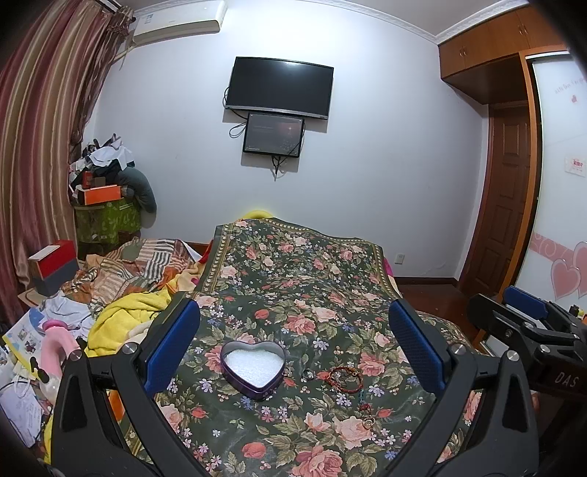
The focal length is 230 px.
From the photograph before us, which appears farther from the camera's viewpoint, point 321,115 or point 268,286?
point 321,115

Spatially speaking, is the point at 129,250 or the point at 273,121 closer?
the point at 129,250

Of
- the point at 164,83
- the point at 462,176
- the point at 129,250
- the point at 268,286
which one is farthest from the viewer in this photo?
the point at 462,176

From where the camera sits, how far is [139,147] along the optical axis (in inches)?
54.09

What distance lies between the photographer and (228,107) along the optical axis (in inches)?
52.58

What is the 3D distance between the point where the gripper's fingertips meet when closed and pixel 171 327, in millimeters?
73

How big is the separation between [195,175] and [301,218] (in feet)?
2.81

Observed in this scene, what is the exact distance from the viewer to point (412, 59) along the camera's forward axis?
131.4 centimetres

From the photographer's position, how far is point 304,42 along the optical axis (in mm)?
1257

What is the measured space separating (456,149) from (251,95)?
1821mm

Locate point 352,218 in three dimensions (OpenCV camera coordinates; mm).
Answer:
(447, -138, 1706)

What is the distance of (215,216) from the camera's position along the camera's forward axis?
5.313 ft

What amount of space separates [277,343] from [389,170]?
5.380 ft

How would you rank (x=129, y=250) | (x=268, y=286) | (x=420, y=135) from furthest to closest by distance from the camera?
(x=420, y=135) > (x=129, y=250) > (x=268, y=286)

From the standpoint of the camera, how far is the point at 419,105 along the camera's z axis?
1450mm

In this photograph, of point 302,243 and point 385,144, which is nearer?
point 302,243

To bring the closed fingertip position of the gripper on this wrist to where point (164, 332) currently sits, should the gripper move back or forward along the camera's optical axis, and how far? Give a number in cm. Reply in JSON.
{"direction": "back", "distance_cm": 5.7}

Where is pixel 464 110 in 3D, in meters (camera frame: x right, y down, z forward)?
(1.640, -1.214, 1.464)

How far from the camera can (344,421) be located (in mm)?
229

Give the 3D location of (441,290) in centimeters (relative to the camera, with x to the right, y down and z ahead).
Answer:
(146.7, 54.1, 187.1)

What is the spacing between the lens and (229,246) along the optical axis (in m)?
0.77

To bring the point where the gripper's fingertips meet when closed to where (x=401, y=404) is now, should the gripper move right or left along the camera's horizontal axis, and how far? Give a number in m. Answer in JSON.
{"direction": "right", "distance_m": 0.158}

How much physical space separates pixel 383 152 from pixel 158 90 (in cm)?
186.1

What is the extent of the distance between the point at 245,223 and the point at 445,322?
30.44 inches

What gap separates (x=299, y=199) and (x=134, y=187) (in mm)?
1226

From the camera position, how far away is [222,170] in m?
1.52

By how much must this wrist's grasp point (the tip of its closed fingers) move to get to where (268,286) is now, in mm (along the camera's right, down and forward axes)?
(-83, 118, 553)
